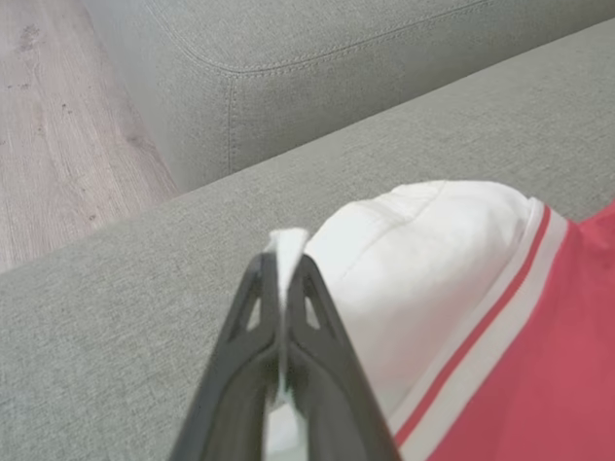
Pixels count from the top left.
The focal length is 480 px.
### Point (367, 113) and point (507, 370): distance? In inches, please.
about 12.9 in

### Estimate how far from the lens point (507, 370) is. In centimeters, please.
about 17.3 cm

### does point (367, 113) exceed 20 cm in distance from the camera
yes

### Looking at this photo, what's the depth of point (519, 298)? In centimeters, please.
about 18.0 cm

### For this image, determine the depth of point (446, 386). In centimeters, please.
about 16.5 cm

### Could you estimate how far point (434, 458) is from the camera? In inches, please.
about 6.1 in

